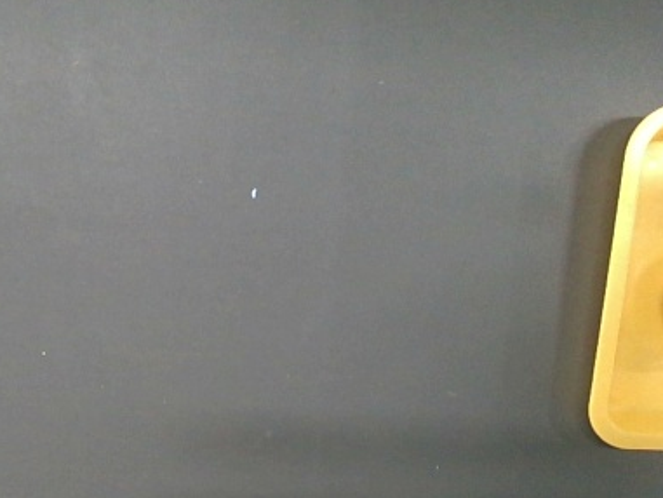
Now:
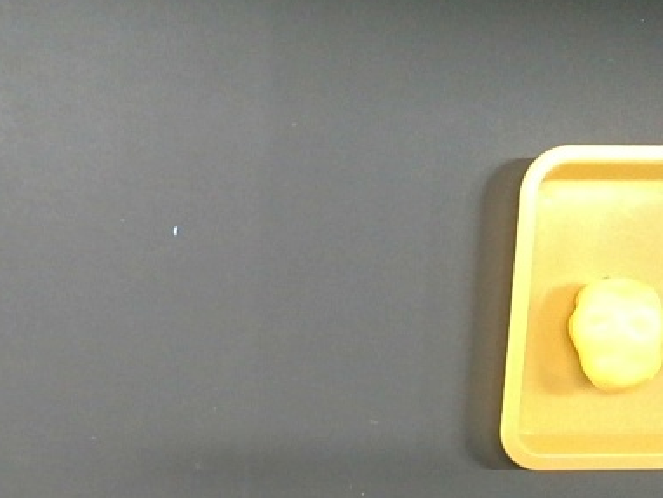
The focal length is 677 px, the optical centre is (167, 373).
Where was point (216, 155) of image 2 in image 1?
[299, 115]
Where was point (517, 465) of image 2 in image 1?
[604, 443]
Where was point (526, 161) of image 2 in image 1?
[633, 120]
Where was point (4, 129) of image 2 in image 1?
[83, 88]
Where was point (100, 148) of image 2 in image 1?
[179, 107]
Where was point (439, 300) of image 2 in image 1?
[528, 268]
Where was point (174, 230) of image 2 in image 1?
[253, 192]
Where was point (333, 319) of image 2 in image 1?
[414, 286]
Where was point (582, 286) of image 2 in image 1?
out of view
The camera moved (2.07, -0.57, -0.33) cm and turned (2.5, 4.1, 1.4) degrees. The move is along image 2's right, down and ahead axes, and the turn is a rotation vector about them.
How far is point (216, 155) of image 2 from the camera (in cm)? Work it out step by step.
In image 1: (299, 115)
Lens distortion: small
Corrected for the turn = (299, 115) rotated by (-2.5, -4.1, -1.4) degrees = (242, 148)
Shift in x = 242 - 216 = 26 px
Pixels from centre = 242 - 167 = 75 px
Depth = (focal length * move right - pixels from centre * move ahead) / shift = (677 * 2.07 - 75 * (-0.33)) / 26 = (1401.39 - (-24.75)) / 26 = 1426.14 / 26 = 54.9 cm
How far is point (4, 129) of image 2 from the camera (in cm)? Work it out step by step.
In image 1: (83, 88)
Lens distortion: small
Corrected for the turn = (83, 88) rotated by (-2.5, -4.1, -1.4) degrees = (29, 122)
Shift in x = 29 - 4 = 25 px
Pixels from centre = 29 - 167 = -138 px
Depth = (focal length * move right - pixels from centre * move ahead) / shift = (677 * 2.07 - (-138) * (-0.33)) / 25 = (1401.39 - 45.54) / 25 = 1355.85 / 25 = 54.2 cm
